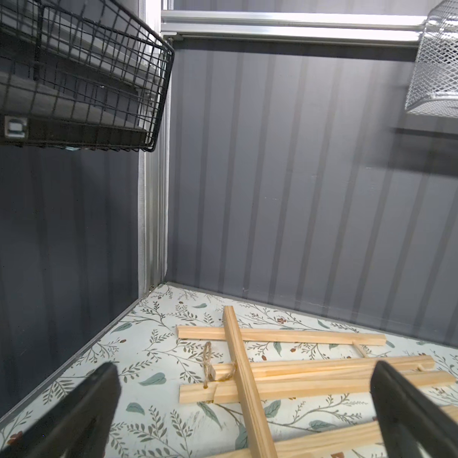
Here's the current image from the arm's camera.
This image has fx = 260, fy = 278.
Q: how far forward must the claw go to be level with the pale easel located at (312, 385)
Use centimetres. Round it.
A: Close to 14 cm.
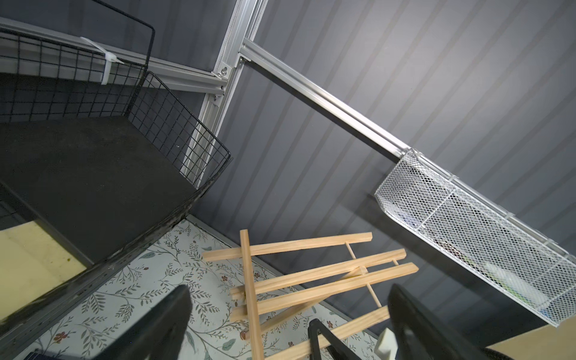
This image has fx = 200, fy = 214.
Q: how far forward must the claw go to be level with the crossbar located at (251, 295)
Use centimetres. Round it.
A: Close to 10 cm.
